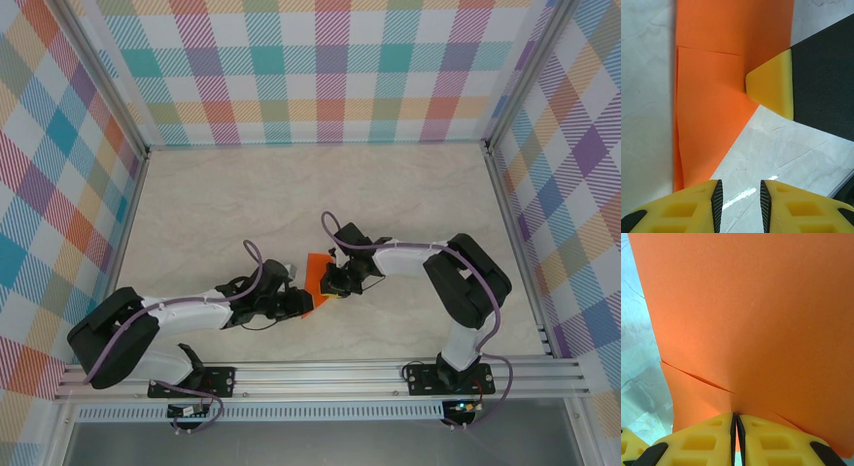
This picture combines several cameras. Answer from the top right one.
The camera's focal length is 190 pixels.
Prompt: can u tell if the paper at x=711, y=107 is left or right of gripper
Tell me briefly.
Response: Left!

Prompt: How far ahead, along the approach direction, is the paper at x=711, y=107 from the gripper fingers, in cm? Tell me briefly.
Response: Looks like 3.3 centimetres.

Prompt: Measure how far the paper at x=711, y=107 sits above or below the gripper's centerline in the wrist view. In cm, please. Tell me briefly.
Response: 2.9 centimetres up relative to the gripper axis.

